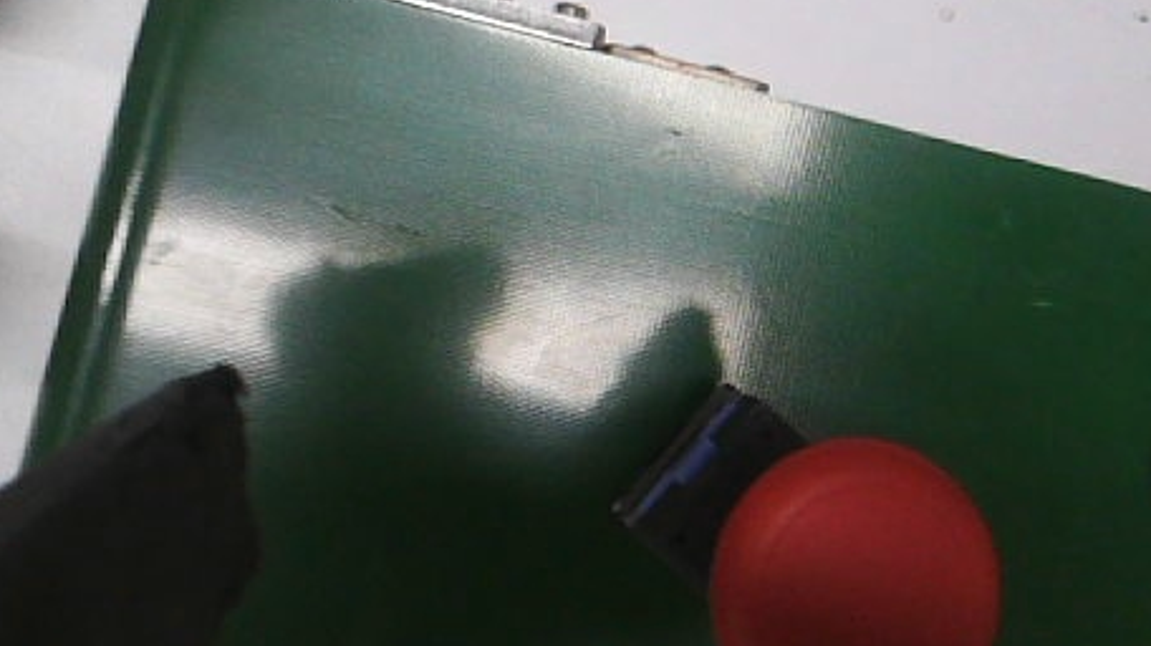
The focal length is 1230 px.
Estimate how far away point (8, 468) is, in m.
0.264
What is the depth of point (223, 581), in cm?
9.5
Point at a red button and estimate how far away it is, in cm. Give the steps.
Pixel: (856, 566)
Edges: (710, 595), (998, 595)
Size in pixels = 998 − 710 = 288 px
Physical size ≈ 3.7 cm
Distance from the camera = focal length × physical size / size in pixels = 1230 × 3.7 / 288 = 15.8 cm
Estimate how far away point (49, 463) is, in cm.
8.1
